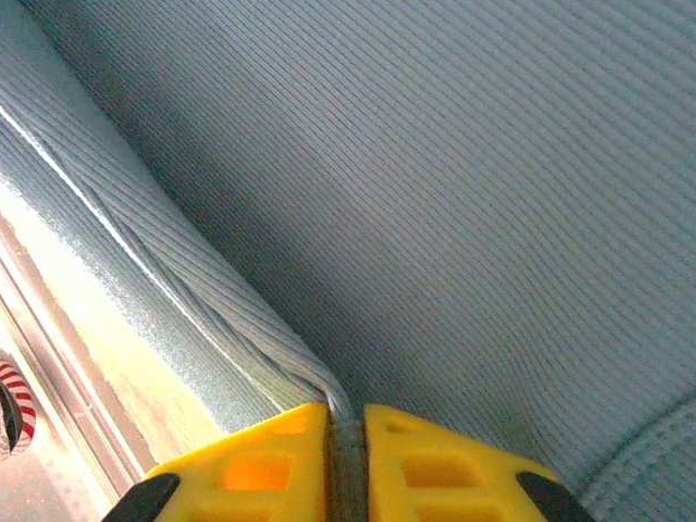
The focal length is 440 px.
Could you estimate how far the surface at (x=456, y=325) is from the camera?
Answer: roughly 0.092 m
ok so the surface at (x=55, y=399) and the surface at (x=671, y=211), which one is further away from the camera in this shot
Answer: the surface at (x=55, y=399)
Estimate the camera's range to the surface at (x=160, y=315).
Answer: roughly 0.119 m
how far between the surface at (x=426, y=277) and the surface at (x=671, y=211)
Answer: roughly 0.043 m
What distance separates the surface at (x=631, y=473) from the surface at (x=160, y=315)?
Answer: roughly 0.112 m
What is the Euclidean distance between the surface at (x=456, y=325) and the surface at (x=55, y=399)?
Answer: roughly 0.259 m
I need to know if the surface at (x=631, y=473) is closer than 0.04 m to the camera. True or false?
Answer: false
